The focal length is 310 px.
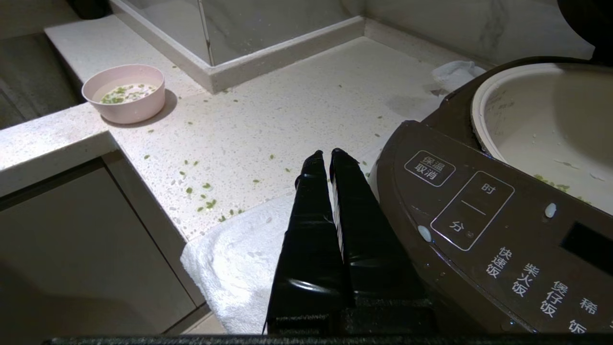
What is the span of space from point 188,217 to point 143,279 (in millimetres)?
501

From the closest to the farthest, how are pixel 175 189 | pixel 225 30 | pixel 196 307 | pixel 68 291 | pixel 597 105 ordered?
pixel 597 105
pixel 175 189
pixel 225 30
pixel 68 291
pixel 196 307

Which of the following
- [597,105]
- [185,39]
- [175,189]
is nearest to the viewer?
[597,105]

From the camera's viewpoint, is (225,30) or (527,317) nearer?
(527,317)

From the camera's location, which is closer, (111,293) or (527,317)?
(527,317)

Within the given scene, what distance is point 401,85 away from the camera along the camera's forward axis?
0.584 m

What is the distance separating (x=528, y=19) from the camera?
504 mm

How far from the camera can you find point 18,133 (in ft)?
1.510

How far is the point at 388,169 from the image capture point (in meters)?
0.166

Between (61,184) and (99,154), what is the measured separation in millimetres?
74

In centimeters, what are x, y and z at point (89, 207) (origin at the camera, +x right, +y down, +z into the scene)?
(-38.5, 5.6, 53.8)

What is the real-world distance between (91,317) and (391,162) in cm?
83.4

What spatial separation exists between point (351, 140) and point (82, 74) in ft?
1.700

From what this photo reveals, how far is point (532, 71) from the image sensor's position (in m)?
0.295

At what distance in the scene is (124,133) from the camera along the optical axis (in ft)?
1.537

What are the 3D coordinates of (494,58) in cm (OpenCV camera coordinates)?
(34.5, -21.7, 56.7)

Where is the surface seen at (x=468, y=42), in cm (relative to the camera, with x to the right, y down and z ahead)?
(30.6, -25.5, 58.7)

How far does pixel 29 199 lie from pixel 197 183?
11.06 inches

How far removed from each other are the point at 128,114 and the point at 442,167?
1.519 ft

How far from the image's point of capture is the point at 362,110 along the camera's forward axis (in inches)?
20.59

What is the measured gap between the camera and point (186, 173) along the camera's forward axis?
1.367 feet

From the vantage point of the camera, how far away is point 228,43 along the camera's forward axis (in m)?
0.524

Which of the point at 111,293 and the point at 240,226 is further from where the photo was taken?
the point at 111,293
